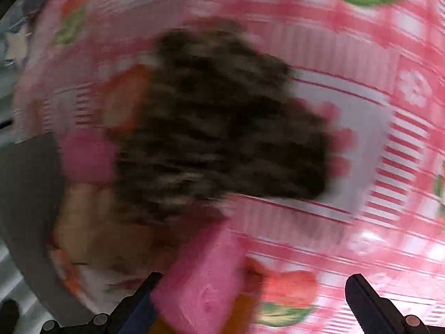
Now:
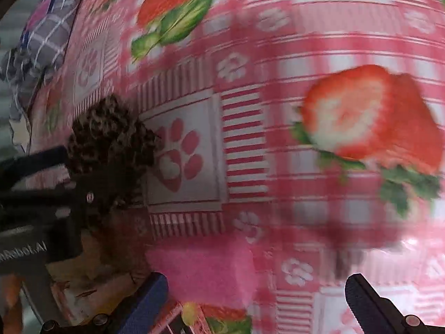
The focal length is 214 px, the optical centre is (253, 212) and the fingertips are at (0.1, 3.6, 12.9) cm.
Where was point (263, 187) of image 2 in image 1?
[393, 216]
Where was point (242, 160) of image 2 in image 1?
[388, 187]
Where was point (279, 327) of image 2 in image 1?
[336, 315]
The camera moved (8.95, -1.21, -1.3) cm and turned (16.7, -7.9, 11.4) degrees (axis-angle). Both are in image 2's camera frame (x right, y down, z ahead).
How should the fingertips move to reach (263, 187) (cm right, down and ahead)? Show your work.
Same point in image 1: (393, 216)
Lens distortion: too large to triangulate
Estimated depth ≈ 11.2 cm
Right of the camera = (x - centre x) × depth / focal length = (263 - 253) × 11.2 / 214 = 0.5 cm
Down from the camera = (y - centre y) × depth / focal length = (187 - 212) × 11.2 / 214 = -1.3 cm
Offset = (right, down, depth) - fingertips = (0.5, -1.3, 11.2) - (0.1, 3.6, 12.9) = (0.4, -4.9, -1.7) cm
Would closing now pinch that exact spot? no
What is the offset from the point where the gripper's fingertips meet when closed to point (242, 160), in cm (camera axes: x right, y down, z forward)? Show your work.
Same point in image 1: (388, 187)
Lens distortion: too large to triangulate
Estimated depth ≈ 11.3 cm
Right of the camera = (x - centre x) × depth / focal length = (242 - 253) × 11.3 / 214 = -0.6 cm
Down from the camera = (y - centre y) × depth / focal length = (160 - 212) × 11.3 / 214 = -2.7 cm
Offset = (right, down, depth) - fingertips = (-0.6, -2.7, 11.3) - (0.1, 3.6, 12.9) = (-0.7, -6.3, -1.6) cm
Would closing now pinch that exact spot? no
